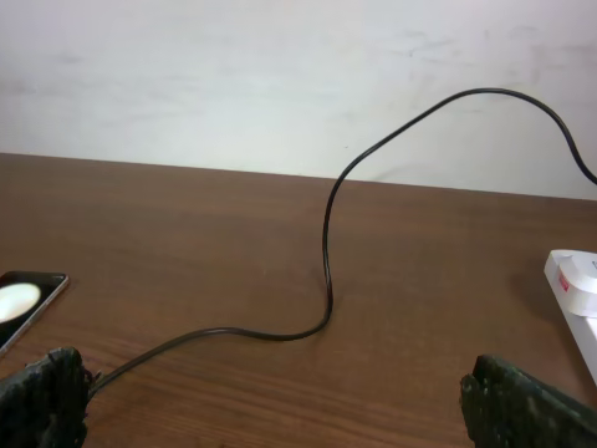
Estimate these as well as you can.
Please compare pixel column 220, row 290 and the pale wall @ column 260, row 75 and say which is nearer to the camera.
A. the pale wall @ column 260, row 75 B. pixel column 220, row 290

B

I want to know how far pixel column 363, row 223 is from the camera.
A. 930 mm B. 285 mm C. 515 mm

C

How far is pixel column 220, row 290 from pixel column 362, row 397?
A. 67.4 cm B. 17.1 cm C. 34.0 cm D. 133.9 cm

B

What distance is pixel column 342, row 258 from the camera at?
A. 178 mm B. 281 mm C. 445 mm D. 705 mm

C

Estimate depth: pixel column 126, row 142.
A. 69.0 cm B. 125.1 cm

A

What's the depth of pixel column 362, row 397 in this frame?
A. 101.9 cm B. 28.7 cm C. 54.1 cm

B

